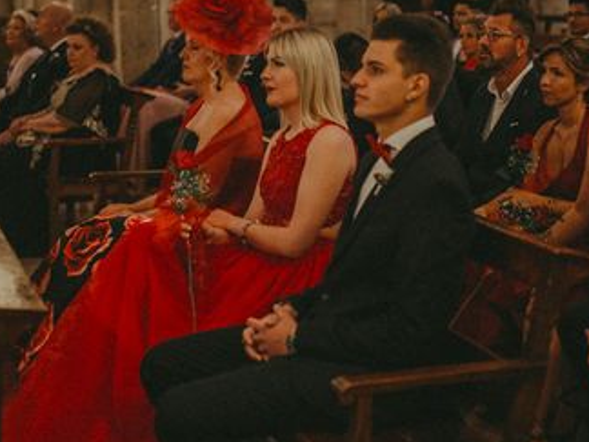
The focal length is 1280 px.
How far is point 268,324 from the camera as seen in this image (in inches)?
117

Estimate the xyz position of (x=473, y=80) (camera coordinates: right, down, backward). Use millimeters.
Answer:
(952, -744, -6798)

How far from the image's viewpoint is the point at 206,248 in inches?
147

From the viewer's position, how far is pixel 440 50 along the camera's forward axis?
2.93m

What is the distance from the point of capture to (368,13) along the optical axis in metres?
12.1

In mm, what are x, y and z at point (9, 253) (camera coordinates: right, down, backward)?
(-644, 74, -2907)

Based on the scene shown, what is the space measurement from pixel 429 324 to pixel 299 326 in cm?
33

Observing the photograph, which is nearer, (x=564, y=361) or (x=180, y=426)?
(x=180, y=426)

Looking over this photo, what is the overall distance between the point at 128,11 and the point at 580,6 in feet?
13.3

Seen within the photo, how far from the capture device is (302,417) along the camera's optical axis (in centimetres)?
279

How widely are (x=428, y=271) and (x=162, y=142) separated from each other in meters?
4.12

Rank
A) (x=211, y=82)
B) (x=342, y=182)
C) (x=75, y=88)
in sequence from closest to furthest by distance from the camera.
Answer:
1. (x=342, y=182)
2. (x=211, y=82)
3. (x=75, y=88)

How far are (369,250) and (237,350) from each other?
54cm

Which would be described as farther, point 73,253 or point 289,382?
point 73,253

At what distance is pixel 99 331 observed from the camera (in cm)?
366

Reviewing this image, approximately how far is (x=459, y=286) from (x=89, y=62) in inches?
173

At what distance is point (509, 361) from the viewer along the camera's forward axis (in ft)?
8.62

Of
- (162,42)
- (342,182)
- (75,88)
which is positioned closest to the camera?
(342,182)

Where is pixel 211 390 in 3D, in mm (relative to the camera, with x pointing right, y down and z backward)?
(-184, 375, -2869)

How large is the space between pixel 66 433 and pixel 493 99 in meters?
2.46

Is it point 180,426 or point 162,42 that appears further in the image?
point 162,42

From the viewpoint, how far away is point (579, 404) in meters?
3.91

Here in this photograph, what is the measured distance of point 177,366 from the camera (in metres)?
3.17
